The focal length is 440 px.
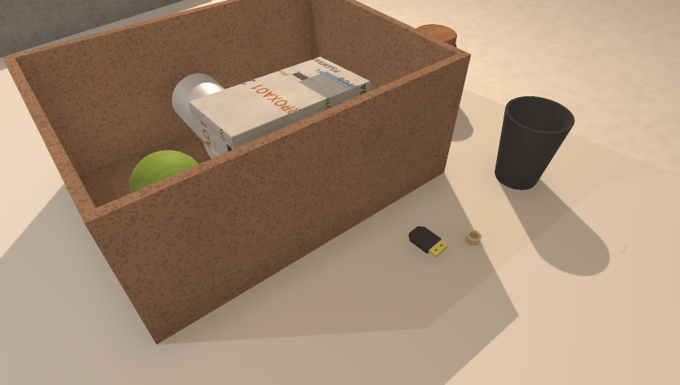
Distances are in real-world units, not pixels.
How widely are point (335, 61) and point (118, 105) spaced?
12.16 inches

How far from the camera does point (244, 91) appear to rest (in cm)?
43.8

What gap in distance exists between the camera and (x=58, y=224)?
518 mm

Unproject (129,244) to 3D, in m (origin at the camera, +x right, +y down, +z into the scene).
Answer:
(-0.157, 0.039, 0.326)

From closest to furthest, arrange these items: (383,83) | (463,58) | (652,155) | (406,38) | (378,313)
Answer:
1. (378,313)
2. (463,58)
3. (406,38)
4. (383,83)
5. (652,155)

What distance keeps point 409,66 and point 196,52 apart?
0.28 metres

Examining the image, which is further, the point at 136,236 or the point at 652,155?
the point at 652,155

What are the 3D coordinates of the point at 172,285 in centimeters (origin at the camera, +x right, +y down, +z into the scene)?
(-14.6, 8.1, 37.9)

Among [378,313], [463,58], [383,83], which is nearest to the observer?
[378,313]

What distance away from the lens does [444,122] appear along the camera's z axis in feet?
1.70

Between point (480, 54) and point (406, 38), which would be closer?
point (406, 38)

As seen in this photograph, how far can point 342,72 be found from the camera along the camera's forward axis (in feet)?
1.54

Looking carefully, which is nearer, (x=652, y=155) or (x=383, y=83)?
(x=383, y=83)

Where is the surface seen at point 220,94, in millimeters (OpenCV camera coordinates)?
(-118, -98, 434)

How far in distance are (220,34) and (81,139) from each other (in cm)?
22.4

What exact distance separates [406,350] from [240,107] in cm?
27.7

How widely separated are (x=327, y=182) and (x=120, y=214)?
0.640ft

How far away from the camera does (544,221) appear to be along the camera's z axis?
527 millimetres

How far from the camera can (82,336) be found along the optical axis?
416 millimetres

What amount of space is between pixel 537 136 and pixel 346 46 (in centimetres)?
29.0

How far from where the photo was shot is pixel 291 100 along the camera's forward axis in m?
0.42

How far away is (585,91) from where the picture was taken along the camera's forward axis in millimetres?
2190

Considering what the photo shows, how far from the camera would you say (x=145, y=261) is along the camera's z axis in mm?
345
